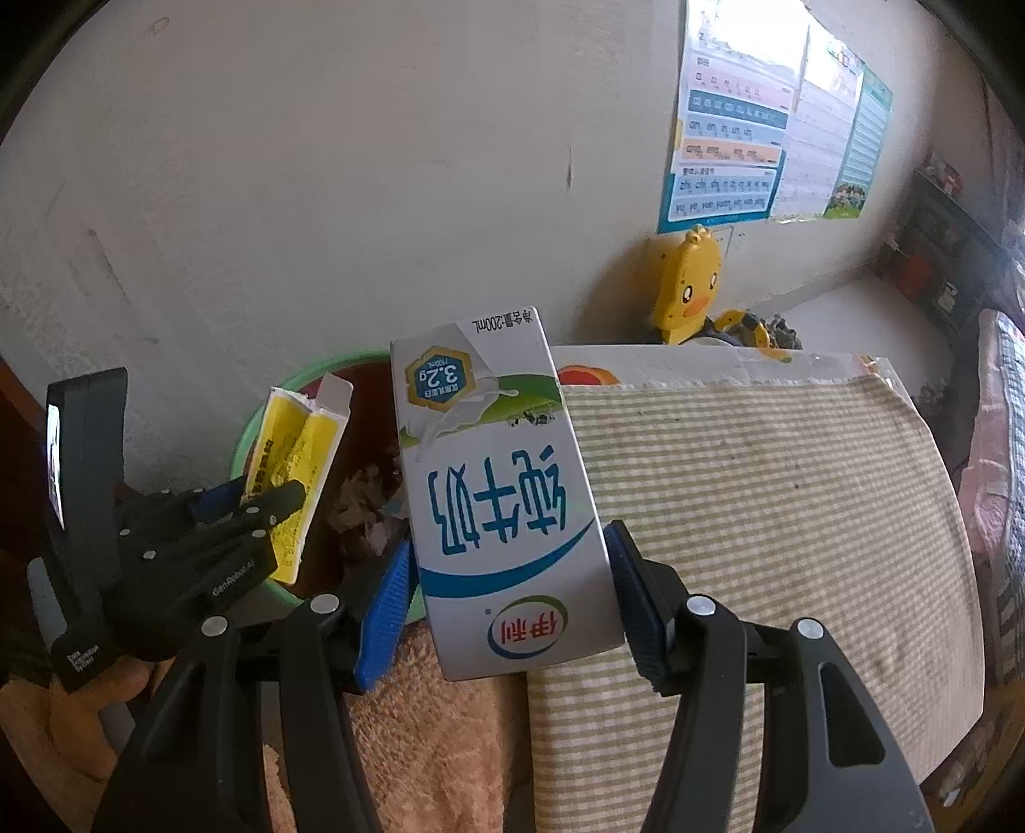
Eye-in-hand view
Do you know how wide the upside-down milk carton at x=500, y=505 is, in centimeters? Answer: 4.9 cm
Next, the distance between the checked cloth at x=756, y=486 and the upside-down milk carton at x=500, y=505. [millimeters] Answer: 278 mm
